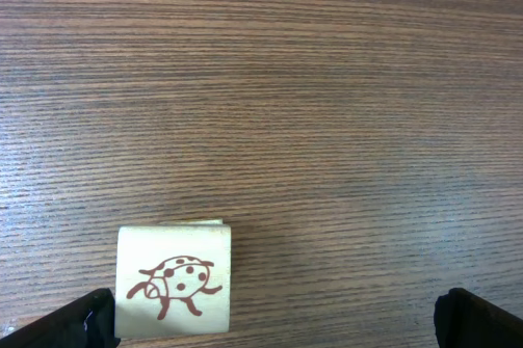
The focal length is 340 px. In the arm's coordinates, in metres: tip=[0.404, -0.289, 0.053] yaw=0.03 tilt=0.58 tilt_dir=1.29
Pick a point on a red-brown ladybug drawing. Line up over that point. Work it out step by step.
Red-brown ladybug drawing: at (174, 294)
Spot straight below the gripper: (253, 272)
Error right in the image ≈ -0.028 m
Error up in the image ≈ 0.004 m
Image right, in the arm's axes = (cos(yaw), sin(yaw)) = (cos(0.03), sin(0.03)) = (1.000, 0.030)
Image up, in the arm's axes = (-sin(yaw), cos(yaw)) = (-0.030, 1.000)
Move = error right * image right + error up * image up = -0.028 * (1.000, 0.030) + 0.004 * (-0.030, 1.000) = (-0.028, 0.003) m
Goal = tip + move = (0.404, -0.289) + (-0.028, 0.003) = (0.376, -0.286) m
Distance to move = sqrt((-0.028)^2 + 0.003^2) = 0.028 m
Already lined up (within 0.02 m)? 0.028 >= 0.02, so no
